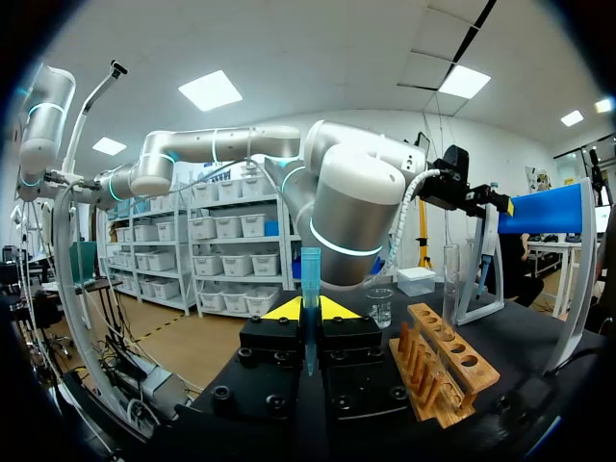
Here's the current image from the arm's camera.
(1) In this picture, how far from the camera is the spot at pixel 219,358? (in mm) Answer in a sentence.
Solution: The spot at pixel 219,358 appears at a camera distance of 1256 mm.
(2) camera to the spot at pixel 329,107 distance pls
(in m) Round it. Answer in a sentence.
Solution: The range from the camera to the spot at pixel 329,107 is 2.42 m.
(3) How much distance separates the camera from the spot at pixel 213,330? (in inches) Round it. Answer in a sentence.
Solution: The depth of the spot at pixel 213,330 is 69 in.
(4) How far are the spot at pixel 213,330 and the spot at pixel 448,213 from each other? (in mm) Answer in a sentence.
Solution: The 3D distance between the spot at pixel 213,330 and the spot at pixel 448,213 comes to 3194 mm.
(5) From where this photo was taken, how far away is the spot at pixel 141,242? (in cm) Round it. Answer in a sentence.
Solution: The distance from the camera to the spot at pixel 141,242 is 221 cm.
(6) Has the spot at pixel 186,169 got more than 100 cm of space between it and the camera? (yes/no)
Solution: Yes.
